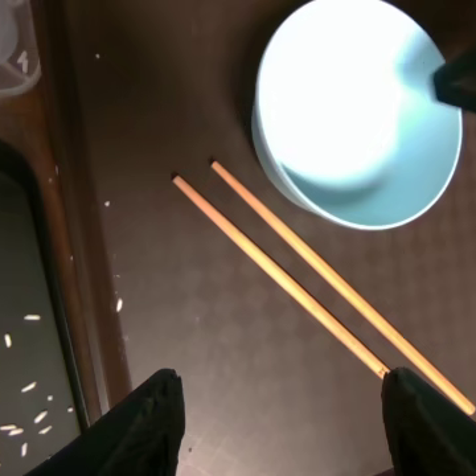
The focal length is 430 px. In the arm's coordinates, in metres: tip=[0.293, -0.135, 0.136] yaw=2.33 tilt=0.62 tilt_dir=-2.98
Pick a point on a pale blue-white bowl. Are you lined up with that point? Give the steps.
Pale blue-white bowl: pixel (357, 134)
Going straight down, the gripper lands at: (175, 312)
Offset right in the picture ~ 0.102 m
Offset up in the picture ~ 0.103 m
Picture right, in the arm's axes = (cos(yaw), sin(yaw)) = (cos(2.33), sin(2.33)) = (-0.688, 0.725)
Picture up, in the arm's axes = (-sin(yaw), cos(yaw)) = (-0.725, -0.688)
Move = offset right * picture right + offset up * picture up = 0.102 * (-0.688, 0.725) + 0.103 * (-0.725, -0.688) = (-0.145, 0.003) m
Target = tip + move = (0.293, -0.135) + (-0.145, 0.003) = (0.148, -0.132) m
Distance to move = sqrt((-0.145)**2 + 0.003**2) = 0.145 m
Lined up (within 0.02 m)? 0.145 >= 0.02, so no
